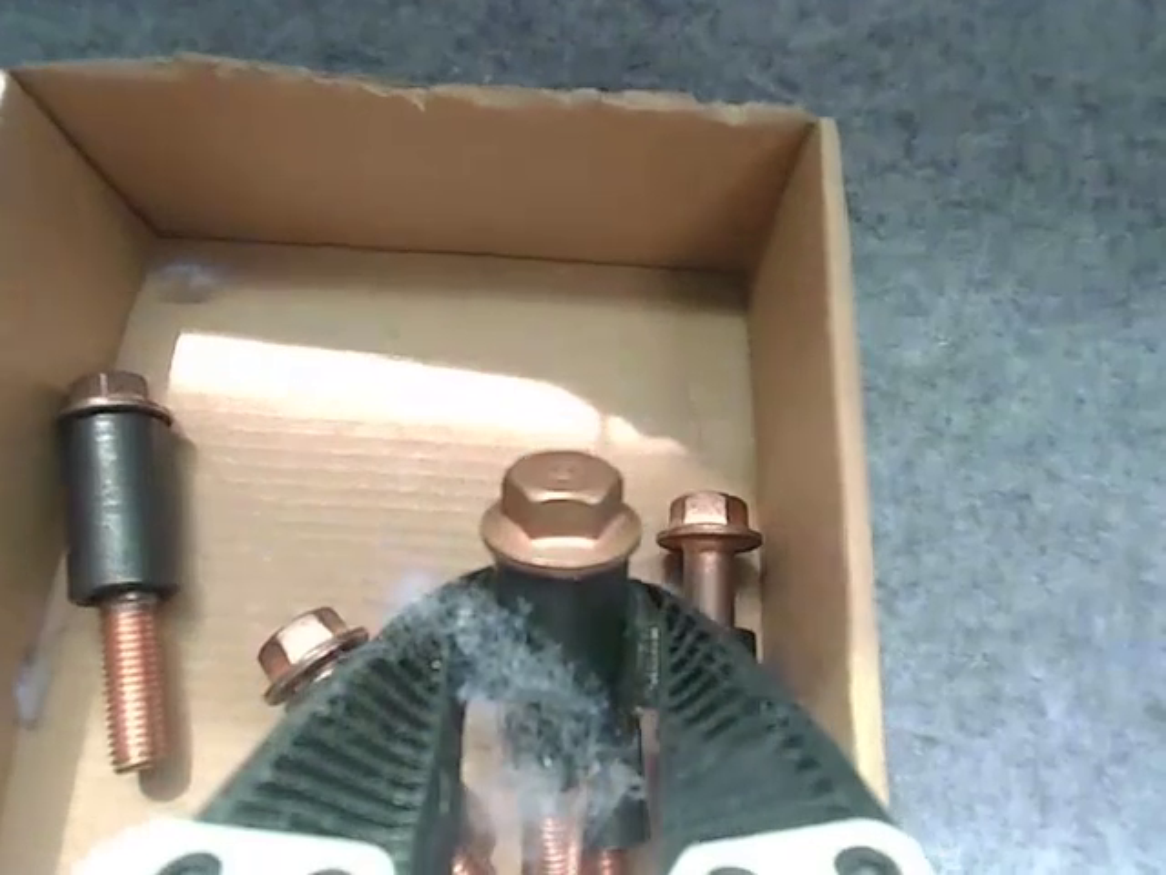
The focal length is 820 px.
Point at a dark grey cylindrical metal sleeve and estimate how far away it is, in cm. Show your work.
Position in the image: (119, 469)
Edges: (114, 409), (126, 591)
Size in pixels = √((126 − 114)² + (591 − 409)²) = 182 px
Actual size ≈ 3.5 cm
Depth = focal length × actual size ÷ size in pixels = 820 × 3.5 ÷ 182 = 15.8 cm
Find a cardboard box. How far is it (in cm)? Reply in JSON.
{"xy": [383, 290], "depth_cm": 18.8}
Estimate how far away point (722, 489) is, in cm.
17.6
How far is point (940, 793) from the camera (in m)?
0.158
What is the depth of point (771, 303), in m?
0.172
